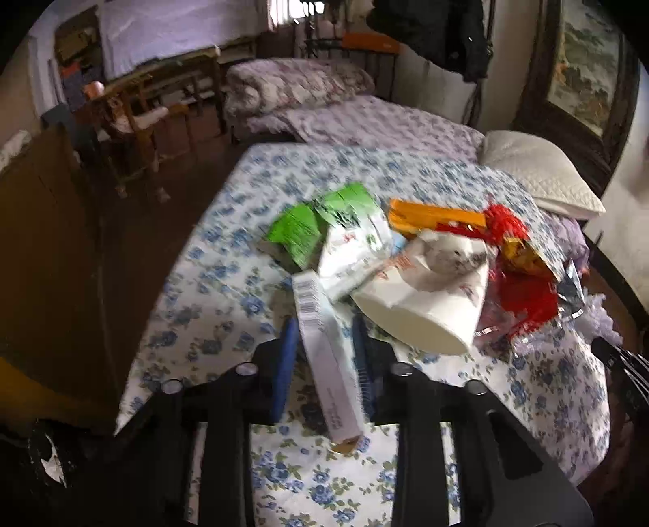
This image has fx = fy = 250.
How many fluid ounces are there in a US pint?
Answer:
16 US fluid ounces
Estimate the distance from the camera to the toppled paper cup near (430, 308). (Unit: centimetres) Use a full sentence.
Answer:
From where the picture was taken, the toppled paper cup near (430, 308) is about 12.2 cm away.
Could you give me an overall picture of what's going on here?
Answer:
A black two-jawed gripper reaches over a surface covered in flowered cloth, with a long white box between its jaws. Beyond it lie a white paper cup on its side and a jumble of green, orange and red wrappers. The room behind has wooden chairs, more flowered fabric, a pale cushion and a dark-framed picture.
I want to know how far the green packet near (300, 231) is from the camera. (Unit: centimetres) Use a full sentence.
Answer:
The estimated depth of the green packet near (300, 231) from the camera is 18.2 cm.
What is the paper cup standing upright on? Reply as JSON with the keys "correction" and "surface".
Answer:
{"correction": "the paper cup is lying on its side, not standing upright", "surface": "a flowered cloth"}
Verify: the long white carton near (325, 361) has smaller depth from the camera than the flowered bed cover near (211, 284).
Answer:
Yes.
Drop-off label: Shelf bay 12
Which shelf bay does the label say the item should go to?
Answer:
Shelf bay 12
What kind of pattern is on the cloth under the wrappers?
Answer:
It has a blue floral pattern on a white background.
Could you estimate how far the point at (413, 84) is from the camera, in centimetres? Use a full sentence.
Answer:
The point at (413, 84) has a depth from the camera of 126.3 cm.
